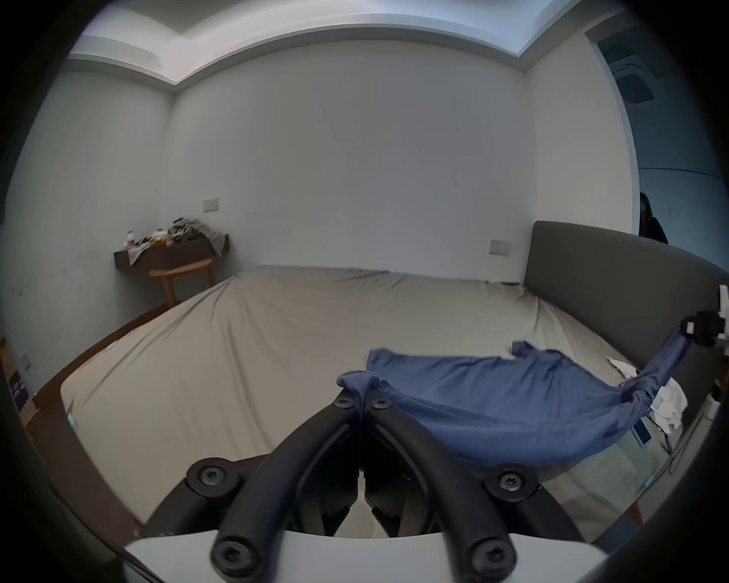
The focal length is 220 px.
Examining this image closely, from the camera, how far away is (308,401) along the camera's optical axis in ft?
1.29

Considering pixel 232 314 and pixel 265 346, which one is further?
pixel 232 314

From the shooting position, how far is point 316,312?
792mm

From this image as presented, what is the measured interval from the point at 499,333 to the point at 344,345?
55.7 centimetres

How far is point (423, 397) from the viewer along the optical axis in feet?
1.33

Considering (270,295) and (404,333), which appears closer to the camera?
(404,333)

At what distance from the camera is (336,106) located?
3.588 feet

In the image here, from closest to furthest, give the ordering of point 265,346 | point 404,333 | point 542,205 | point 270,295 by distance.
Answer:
1. point 265,346
2. point 404,333
3. point 270,295
4. point 542,205

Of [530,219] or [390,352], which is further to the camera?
[530,219]

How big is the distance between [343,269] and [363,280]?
278mm

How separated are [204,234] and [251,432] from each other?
4.808ft

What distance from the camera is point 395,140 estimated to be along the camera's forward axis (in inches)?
45.39

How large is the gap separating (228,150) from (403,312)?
5.654ft

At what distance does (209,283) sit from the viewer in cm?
119.7

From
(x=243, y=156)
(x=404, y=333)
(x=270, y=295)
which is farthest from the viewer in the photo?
(x=243, y=156)

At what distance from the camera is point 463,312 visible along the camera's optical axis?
2.792 feet

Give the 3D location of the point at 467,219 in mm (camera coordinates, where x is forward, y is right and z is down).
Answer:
(1272, 677, -481)

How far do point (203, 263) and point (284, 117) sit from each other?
114.1cm

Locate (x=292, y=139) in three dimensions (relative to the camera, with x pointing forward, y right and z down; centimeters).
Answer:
(118.7, -49.0, -104.8)

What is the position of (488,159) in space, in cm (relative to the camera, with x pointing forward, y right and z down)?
(112.0, 83.3, -89.1)

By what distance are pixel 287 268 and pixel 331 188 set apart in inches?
24.08

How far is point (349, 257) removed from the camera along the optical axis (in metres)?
1.43

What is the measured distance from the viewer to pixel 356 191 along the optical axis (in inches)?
50.49
